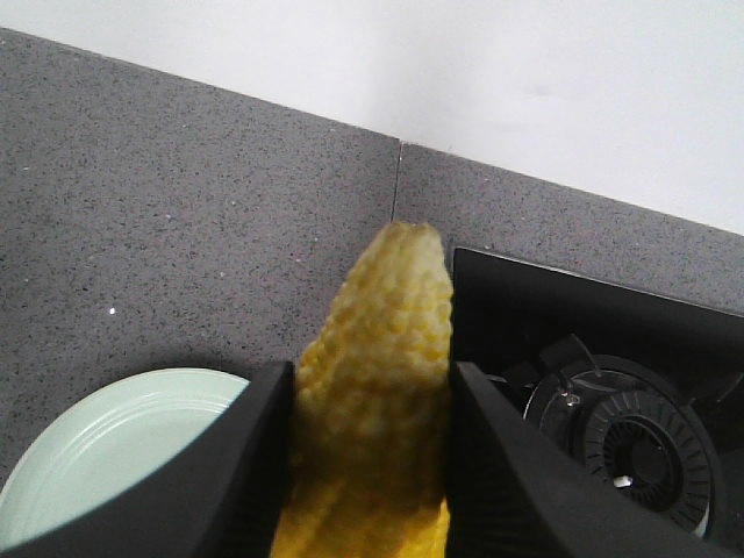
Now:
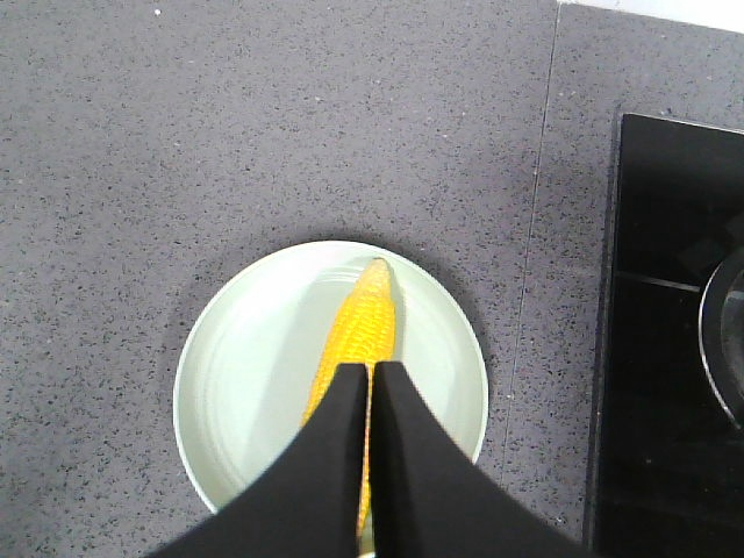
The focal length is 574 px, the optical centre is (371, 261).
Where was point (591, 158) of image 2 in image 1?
hidden
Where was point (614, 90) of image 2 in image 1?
[447, 224]
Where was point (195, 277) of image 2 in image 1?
[13, 414]
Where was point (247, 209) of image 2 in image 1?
[80, 334]
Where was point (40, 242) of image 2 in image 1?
out of view
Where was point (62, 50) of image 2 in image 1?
out of view
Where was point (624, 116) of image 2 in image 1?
[456, 250]
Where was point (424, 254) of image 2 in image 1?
hidden
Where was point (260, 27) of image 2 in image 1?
[109, 138]
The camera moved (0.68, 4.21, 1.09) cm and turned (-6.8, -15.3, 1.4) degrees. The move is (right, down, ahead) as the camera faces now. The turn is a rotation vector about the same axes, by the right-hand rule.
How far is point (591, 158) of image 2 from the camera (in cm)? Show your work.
Same point in image 1: hidden, so can't triangulate
Depth by eye ≈ 44.9 cm
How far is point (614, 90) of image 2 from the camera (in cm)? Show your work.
Same point in image 1: (447, 224)
Lens distortion: small
Without the rotation = (447, 224) rotated by (6.8, 15.3, -1.4) degrees = (614, 145)
Shift in y = 145 - 90 = 55 px
Pixels from centre = 145 - 261 = -116 px
Depth = (focal length * move down - pixels from centre * move ahead) / shift = (574 * 4.21 - (-116) * 1.09) / 55 = (2416.54 - (-126.44)) / 55 = 2542.98 / 55 = 46.2 cm
